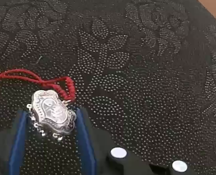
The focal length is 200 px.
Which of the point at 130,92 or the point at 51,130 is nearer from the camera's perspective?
the point at 51,130

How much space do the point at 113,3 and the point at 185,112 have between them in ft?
0.510

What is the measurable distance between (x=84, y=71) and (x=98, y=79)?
16mm

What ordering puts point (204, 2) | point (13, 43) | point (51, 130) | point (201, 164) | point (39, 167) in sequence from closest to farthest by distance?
point (51, 130)
point (39, 167)
point (201, 164)
point (13, 43)
point (204, 2)

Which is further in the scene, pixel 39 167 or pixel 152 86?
pixel 152 86

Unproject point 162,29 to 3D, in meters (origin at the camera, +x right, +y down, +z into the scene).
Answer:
(0.068, -0.066, 0.232)

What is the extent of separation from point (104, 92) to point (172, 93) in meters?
0.068

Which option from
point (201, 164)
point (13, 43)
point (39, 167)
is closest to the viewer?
point (39, 167)

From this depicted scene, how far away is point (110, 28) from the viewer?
0.220 m

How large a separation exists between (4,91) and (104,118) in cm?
9.1

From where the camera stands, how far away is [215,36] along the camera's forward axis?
245mm

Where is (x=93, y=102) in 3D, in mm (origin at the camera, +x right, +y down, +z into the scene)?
(-12, 13, 175)

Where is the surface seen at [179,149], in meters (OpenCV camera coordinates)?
(0.065, 0.054, 0.167)

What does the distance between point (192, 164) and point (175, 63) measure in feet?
0.341

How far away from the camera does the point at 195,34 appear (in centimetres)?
23.8

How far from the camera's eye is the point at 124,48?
20.8cm

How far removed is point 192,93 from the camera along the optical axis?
19.6cm

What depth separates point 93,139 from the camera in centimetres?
9.0

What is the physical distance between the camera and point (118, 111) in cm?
17.5

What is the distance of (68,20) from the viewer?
216 mm

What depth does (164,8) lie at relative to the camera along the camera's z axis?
0.253 metres

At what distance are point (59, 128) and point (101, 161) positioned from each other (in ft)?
0.135

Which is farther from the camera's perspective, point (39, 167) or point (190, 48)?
point (190, 48)
